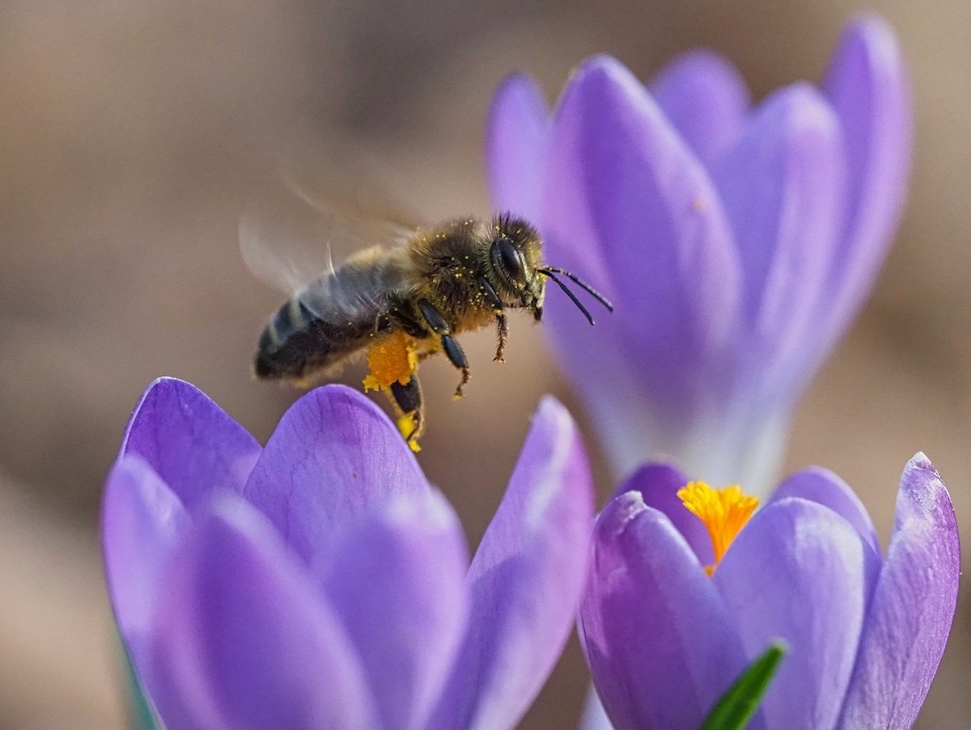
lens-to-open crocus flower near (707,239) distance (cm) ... 9.3
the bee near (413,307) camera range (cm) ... 8.8
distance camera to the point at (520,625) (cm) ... 6.7
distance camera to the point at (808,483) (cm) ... 7.4
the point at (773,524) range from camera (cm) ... 6.9
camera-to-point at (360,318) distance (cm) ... 8.9
